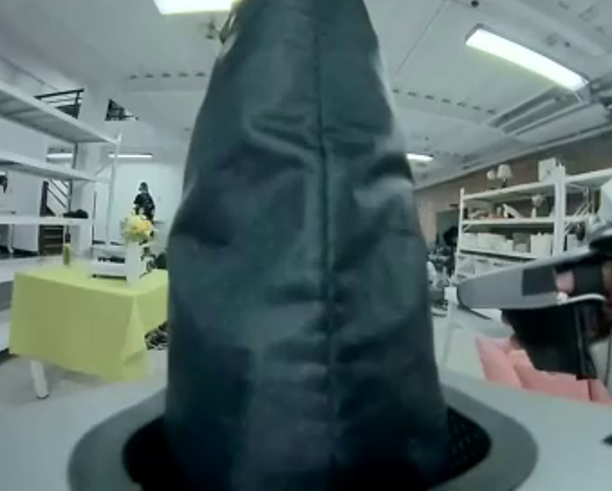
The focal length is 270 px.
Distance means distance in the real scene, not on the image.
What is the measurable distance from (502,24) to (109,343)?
324.8 centimetres

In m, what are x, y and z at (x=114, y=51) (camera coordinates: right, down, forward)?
(-2.037, -2.045, 2.145)

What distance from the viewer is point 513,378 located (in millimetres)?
511

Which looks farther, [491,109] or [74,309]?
[491,109]

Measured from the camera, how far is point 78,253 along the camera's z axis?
241.3 cm

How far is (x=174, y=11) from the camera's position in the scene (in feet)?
4.443

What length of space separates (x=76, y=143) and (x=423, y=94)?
4.002 metres

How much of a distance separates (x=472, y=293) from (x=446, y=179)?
5.080 m

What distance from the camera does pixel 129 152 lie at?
4.736 m

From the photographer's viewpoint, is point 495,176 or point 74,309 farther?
point 495,176

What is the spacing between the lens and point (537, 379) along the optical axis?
0.513 meters

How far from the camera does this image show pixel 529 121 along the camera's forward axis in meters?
2.549

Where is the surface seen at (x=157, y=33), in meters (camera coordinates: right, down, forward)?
(-1.405, -1.998, 1.976)

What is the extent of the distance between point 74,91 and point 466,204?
27.083 ft

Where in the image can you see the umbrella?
(307,262)

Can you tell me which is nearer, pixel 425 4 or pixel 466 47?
pixel 425 4

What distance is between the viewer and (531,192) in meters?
2.766

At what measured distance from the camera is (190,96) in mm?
3274
